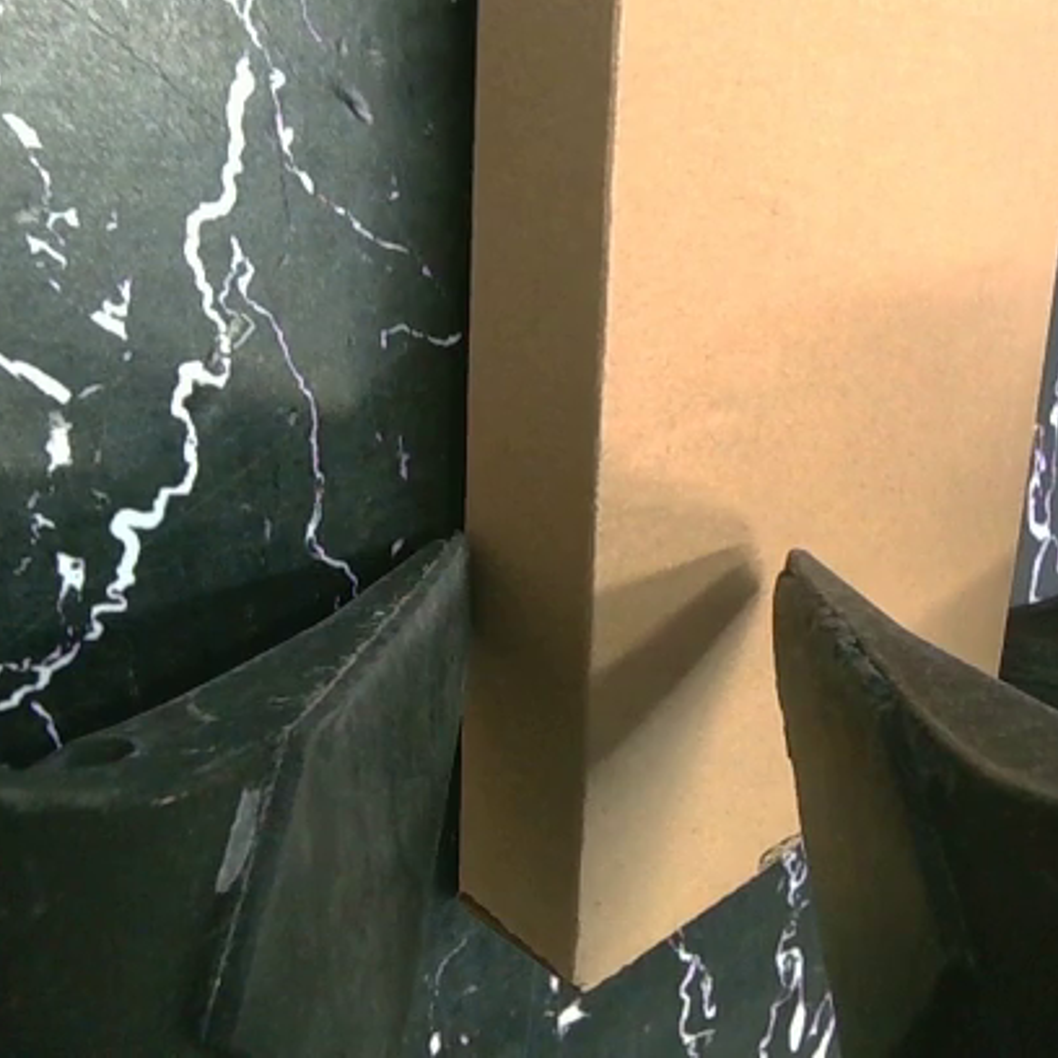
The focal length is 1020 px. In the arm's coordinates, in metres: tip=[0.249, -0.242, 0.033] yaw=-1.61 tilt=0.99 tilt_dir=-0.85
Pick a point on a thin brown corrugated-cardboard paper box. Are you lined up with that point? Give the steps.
Thin brown corrugated-cardboard paper box: at (781, 40)
Going straight down, the gripper lands at: (614, 571)
Offset right in the image ~ 0.016 m
Offset up in the image ~ 0.074 m
Image right, in the arm's axes = (cos(yaw), sin(yaw)) = (cos(-1.61), sin(-1.61)) = (-0.039, -0.999)
Image up, in the arm's axes = (-sin(yaw), cos(yaw)) = (0.999, -0.039)
Move = offset right * image right + offset up * image up = 0.016 * (-0.039, -0.999) + 0.074 * (0.999, -0.039) = (0.073, -0.019) m
Target = tip + move = (0.249, -0.242) + (0.073, -0.019) = (0.322, -0.261) m
Length of the move = sqrt(0.073**2 + (-0.019)**2) = 0.075 m
Lined up (within 0.02 m)? 0.075 >= 0.02, so no
